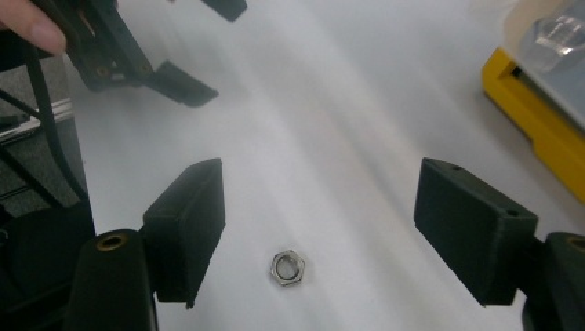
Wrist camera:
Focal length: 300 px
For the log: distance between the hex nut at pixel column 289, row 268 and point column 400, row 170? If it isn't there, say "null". 11.5 centimetres
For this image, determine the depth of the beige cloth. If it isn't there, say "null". null
